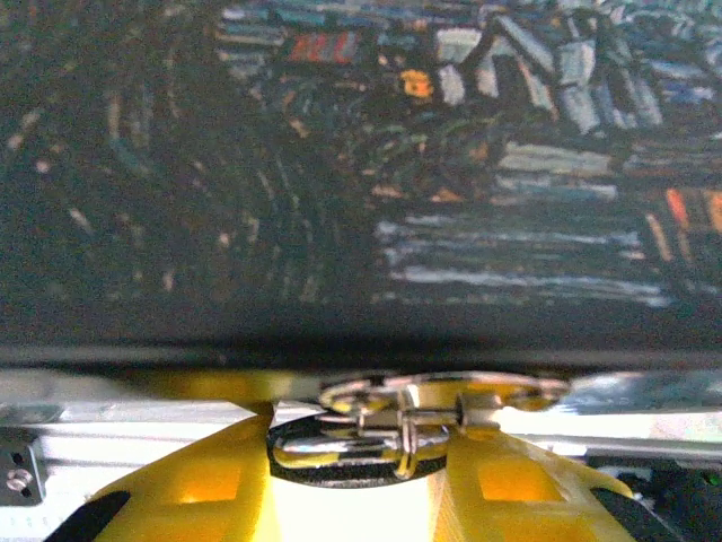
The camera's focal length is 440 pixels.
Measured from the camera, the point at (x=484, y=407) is 7.3cm away.
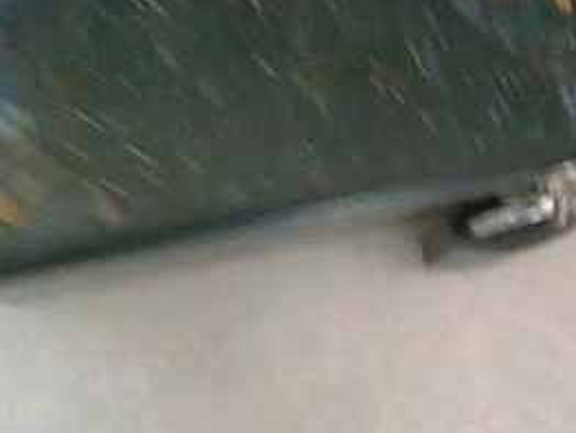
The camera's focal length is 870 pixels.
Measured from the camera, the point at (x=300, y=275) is 21.6cm away.
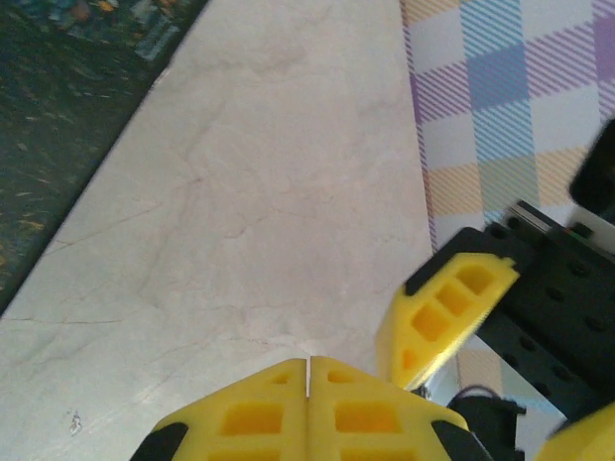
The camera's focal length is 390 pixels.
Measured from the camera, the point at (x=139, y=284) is 22.9cm away.
